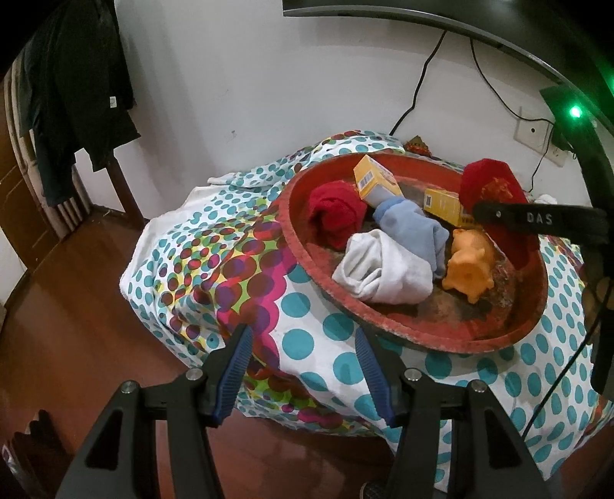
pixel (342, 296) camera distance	14.8 cm
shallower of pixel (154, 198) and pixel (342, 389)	Pixel (342, 389)
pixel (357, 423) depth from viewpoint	24.3 cm
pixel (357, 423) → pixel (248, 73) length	75.2 cm
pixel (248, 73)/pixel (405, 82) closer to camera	Pixel (405, 82)
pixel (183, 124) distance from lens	62.8 cm
